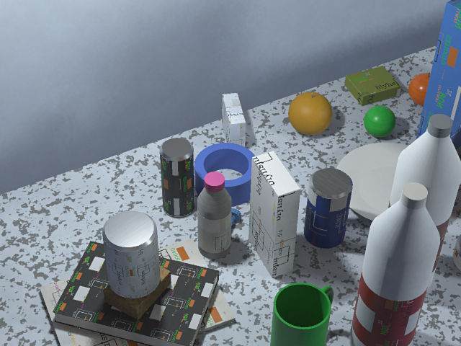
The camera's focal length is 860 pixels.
What is the direct line distance between pixel (71, 302) and the ball seen at (379, 121)? The direct distance between pixel (71, 302) and the ball seen at (379, 121) works out to 2.1 feet.
In terms of distance from the camera, does pixel (71, 302) exceed the box seen at (233, 120)? True or false? false
How much distance separates the camera from the ball seen at (379, 121)? Judging by eye, the ball seen at (379, 121) is 5.0 feet from the camera.
